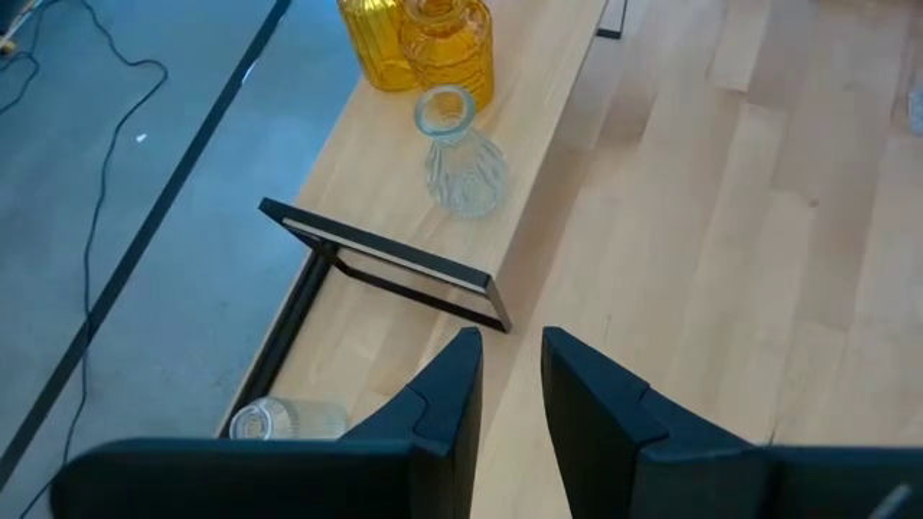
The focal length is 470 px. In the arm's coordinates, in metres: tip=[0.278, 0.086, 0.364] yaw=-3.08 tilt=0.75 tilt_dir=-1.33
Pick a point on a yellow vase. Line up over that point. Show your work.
Yellow vase: at (447, 28)
Going straight down, the gripper lands at: (542, 425)
Gap right in the picture: about -0.046 m
Gap up in the picture: about 0.265 m
Picture right, in the arm's axes = (cos(yaw), sin(yaw)) = (cos(-3.08), sin(-3.08)) = (-0.998, -0.062)
Picture up, in the arm's axes = (-sin(yaw), cos(yaw)) = (0.062, -0.998)
Move = gap right * picture right + gap up * picture up = -0.046 * (-0.998, -0.062) + 0.265 * (0.062, -0.998) = (0.062, -0.262) m
New position = tip + move = (0.278, 0.086) + (0.062, -0.262) = (0.340, -0.176) m
Length of the move = sqrt(0.062^2 + (-0.262)^2) = 0.269 m
Lined up already (within 0.02 m)? 0.269 >= 0.02, so no
